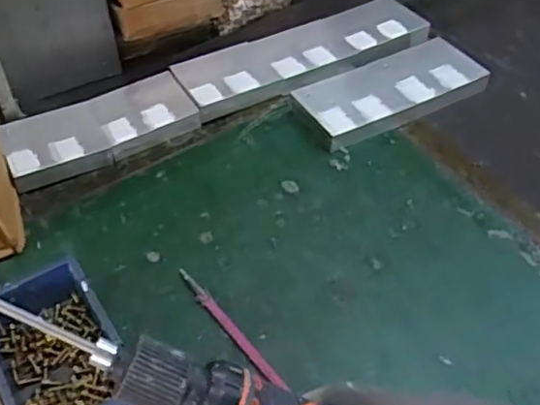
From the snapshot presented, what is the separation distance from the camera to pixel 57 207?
0.609 m

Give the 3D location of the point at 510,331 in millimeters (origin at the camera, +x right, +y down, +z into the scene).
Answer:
(193, 105, 532)

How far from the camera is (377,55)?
2.490 feet

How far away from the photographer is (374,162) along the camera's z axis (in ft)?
2.189

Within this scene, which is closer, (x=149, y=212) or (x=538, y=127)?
(x=149, y=212)

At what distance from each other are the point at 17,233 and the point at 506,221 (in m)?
0.460

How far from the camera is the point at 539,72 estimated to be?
0.769 m

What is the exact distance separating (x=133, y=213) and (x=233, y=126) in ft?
0.547

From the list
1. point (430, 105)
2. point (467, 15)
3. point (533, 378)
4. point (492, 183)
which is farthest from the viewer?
point (467, 15)

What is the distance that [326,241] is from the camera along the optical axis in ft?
1.967

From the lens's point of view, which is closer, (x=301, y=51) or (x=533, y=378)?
(x=533, y=378)

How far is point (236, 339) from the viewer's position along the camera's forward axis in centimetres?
52.6

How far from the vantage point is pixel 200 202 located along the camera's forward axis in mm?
623

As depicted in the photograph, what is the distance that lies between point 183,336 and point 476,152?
1.248ft

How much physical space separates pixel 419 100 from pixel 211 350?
14.25 inches

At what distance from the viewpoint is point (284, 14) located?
83.6 centimetres

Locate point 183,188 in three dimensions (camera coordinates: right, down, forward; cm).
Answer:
(-8.9, -1.4, 63.6)

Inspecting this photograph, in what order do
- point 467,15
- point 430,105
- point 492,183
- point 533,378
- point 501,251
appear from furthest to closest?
1. point 467,15
2. point 430,105
3. point 492,183
4. point 501,251
5. point 533,378

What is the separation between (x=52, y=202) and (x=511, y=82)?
0.525 m

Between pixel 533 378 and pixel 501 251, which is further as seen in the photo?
pixel 501 251

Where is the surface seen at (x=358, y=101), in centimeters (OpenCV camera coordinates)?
(9.5, -11.1, 69.6)

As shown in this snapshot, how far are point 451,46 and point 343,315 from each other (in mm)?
386

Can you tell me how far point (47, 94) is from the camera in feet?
2.352
